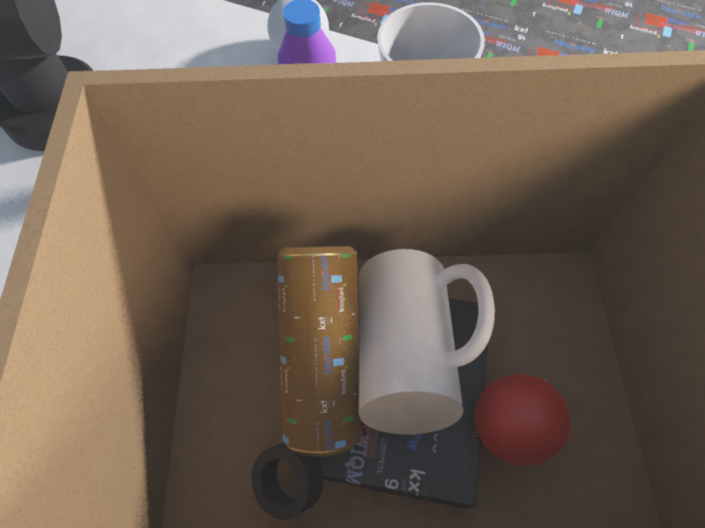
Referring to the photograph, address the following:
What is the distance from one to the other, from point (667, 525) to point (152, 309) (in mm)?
394

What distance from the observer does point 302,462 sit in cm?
36.1

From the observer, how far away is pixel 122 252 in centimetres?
33.9

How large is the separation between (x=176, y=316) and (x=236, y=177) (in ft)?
0.446

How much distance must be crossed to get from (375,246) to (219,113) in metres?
0.194

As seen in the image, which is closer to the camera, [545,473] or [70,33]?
[545,473]

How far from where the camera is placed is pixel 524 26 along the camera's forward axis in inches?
69.39

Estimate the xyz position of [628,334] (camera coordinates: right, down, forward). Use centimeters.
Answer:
(21.6, 5.6, 42.0)

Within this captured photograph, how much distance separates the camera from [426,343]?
0.336 metres

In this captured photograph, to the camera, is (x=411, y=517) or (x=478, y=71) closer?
(x=478, y=71)

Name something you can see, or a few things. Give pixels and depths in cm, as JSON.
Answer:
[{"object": "mug", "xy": [413, 341], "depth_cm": 33.6}, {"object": "can", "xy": [319, 349], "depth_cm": 33.6}]

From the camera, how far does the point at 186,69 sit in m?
0.299

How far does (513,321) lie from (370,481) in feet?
0.597

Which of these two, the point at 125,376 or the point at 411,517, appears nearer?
the point at 125,376

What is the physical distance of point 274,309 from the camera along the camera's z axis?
0.466 metres

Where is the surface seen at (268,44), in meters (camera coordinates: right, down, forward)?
(-0.098, -0.255, 0.622)

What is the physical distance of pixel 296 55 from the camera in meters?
0.449

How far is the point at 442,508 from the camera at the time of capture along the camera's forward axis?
1.286ft
